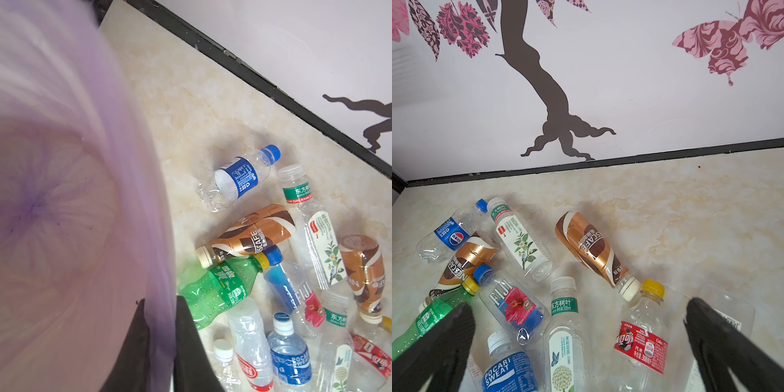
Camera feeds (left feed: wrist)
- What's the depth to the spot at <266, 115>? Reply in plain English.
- From where the picture was taken, the spot at <266, 115> is about 43.9 cm away.
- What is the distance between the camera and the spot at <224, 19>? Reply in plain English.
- The spot at <224, 19> is at a depth of 36.8 cm.
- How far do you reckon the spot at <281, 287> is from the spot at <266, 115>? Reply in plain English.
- distance from the spot at <281, 287> to the spot at <266, 115> is roughly 29.0 cm
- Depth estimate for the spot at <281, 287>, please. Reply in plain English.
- Looking through the camera, the spot at <281, 287> is about 41.2 cm away.
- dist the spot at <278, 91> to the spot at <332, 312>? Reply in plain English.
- The spot at <278, 91> and the spot at <332, 312> sit about 40.0 cm from each other.
